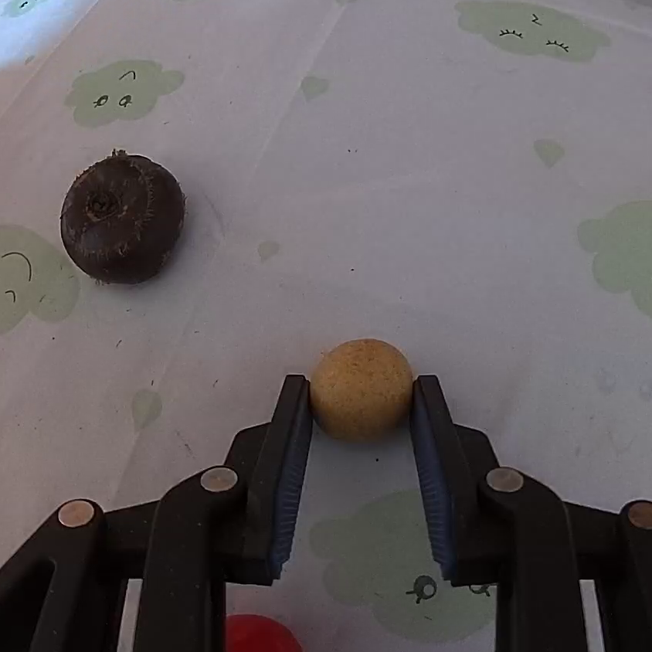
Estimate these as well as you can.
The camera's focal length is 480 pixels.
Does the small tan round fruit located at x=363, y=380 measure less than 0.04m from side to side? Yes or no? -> yes
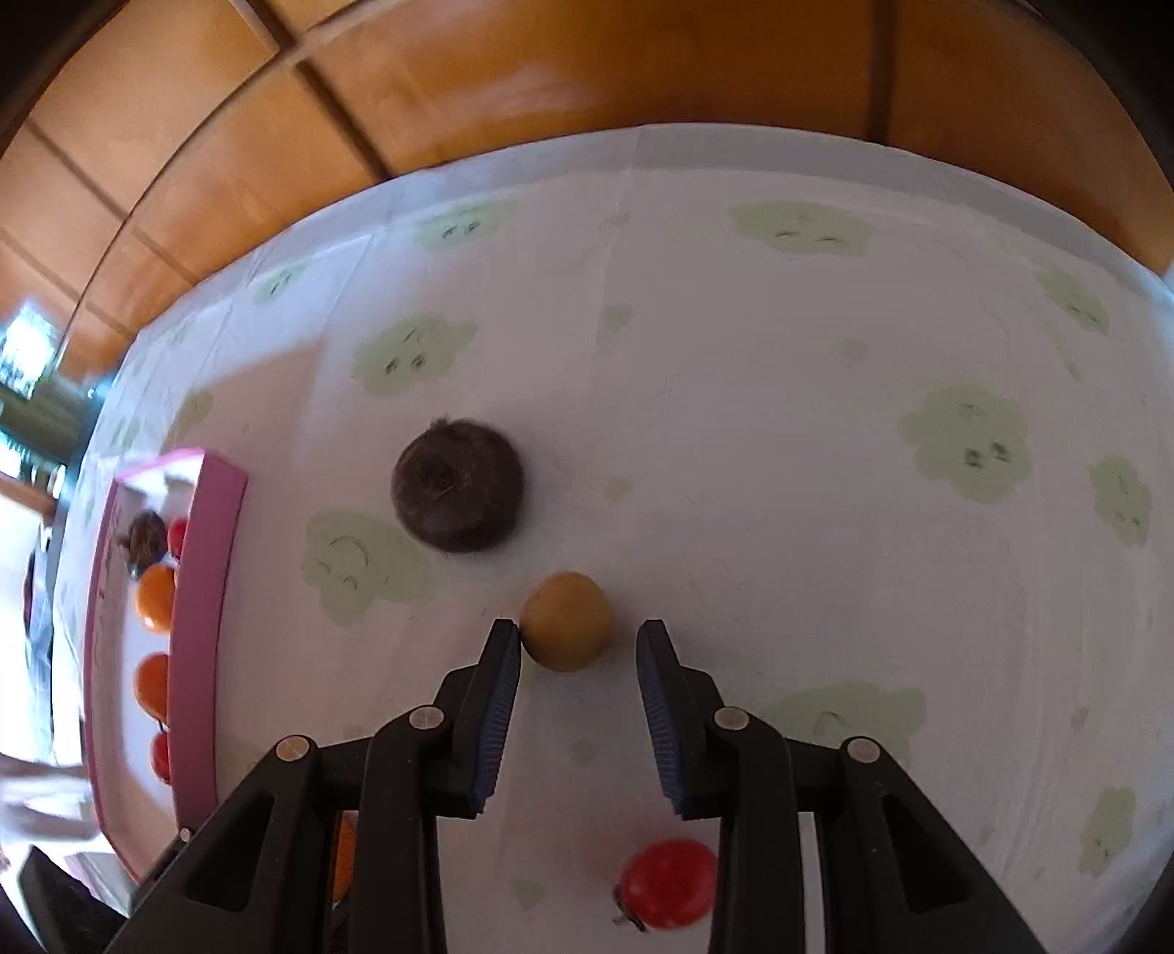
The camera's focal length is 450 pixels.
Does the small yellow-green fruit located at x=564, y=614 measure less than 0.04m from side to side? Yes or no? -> yes
